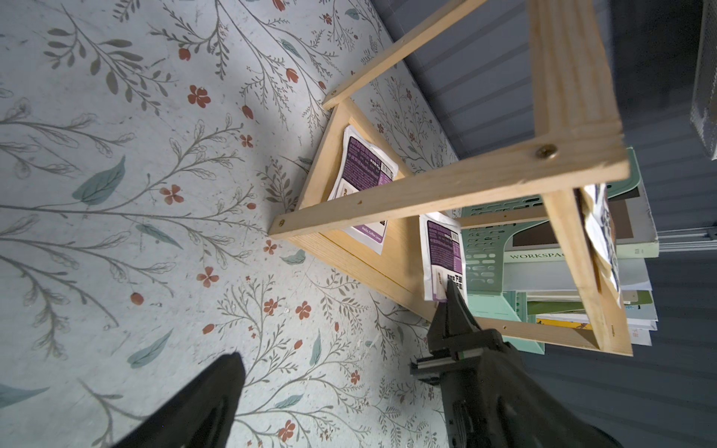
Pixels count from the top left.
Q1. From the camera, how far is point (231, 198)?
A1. around 21.1 cm

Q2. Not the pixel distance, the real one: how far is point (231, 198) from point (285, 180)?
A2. around 5.5 cm

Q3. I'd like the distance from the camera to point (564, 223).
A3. around 10.7 cm

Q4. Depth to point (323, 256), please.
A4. around 24.3 cm

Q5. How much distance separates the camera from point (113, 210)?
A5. around 15.9 cm

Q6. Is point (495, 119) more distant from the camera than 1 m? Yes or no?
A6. no

